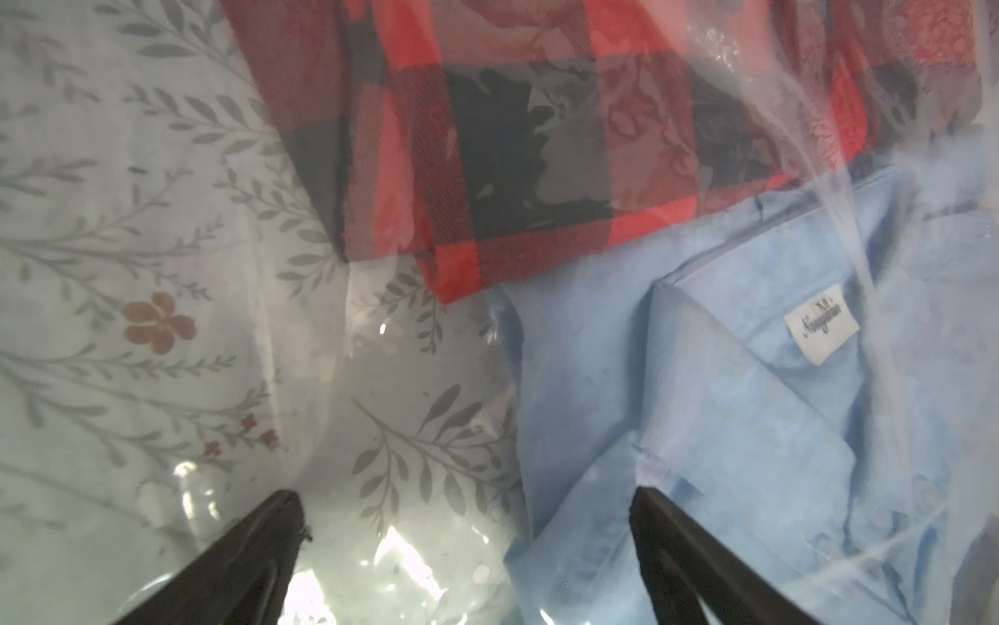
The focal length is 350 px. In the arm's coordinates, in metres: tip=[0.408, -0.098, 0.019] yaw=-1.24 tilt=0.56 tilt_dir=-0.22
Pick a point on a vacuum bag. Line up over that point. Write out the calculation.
Vacuum bag: pixel (432, 558)
Going straight down, the gripper lands at: (462, 484)
Offset right in the picture ≈ -0.009 m
Offset up in the picture ≈ -0.020 m
Picture right, in the arm's axes = (cos(yaw), sin(yaw)) = (cos(-1.24), sin(-1.24)) = (0.325, -0.946)
Picture up, in the arm's axes = (-sin(yaw), cos(yaw)) = (0.946, 0.325)
Move = offset right × picture right + offset up × picture up = -0.009 × (0.325, -0.946) + (-0.020) × (0.946, 0.325) = (-0.022, 0.002) m
Goal = tip + move = (0.408, -0.098) + (-0.022, 0.002) = (0.386, -0.096) m
Distance to move = √((-0.022)² + 0.002²) = 0.022 m
Lined up before moving (within 0.02 m)? 0.022 ≥ 0.02, so no
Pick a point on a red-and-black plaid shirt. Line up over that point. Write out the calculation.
Red-and-black plaid shirt: pixel (540, 161)
Going straight down, the gripper lands at: (462, 484)
Offset right in the picture ≈ 0.022 m
Offset up in the picture ≈ 0.091 m
Picture right, in the arm's axes = (cos(yaw), sin(yaw)) = (cos(-1.24), sin(-1.24)) = (0.325, -0.946)
Picture up, in the arm's axes = (-sin(yaw), cos(yaw)) = (0.946, 0.325)
Move = offset right × picture right + offset up × picture up = 0.022 × (0.325, -0.946) + 0.091 × (0.946, 0.325) = (0.093, 0.009) m
Goal = tip + move = (0.408, -0.098) + (0.093, 0.009) = (0.501, -0.089) m
Distance to move = √(0.093² + 0.009²) = 0.093 m
Lined up before moving (within 0.02 m)? 0.093 ≥ 0.02, so no
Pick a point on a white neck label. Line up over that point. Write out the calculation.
White neck label: pixel (821, 328)
Going straight down, the gripper lands at: (462, 484)
Offset right in the picture ≈ 0.136 m
Offset up in the picture ≈ 0.042 m
Picture right, in the arm's axes = (cos(yaw), sin(yaw)) = (cos(-1.24), sin(-1.24)) = (0.325, -0.946)
Picture up, in the arm's axes = (-sin(yaw), cos(yaw)) = (0.946, 0.325)
Move = offset right × picture right + offset up × picture up = 0.136 × (0.325, -0.946) + 0.042 × (0.946, 0.325) = (0.084, -0.115) m
Goal = tip + move = (0.408, -0.098) + (0.084, -0.115) = (0.492, -0.213) m
Distance to move = √(0.084² + (-0.115)²) = 0.142 m
Lined up before moving (within 0.02 m)? 0.142 ≥ 0.02, so no
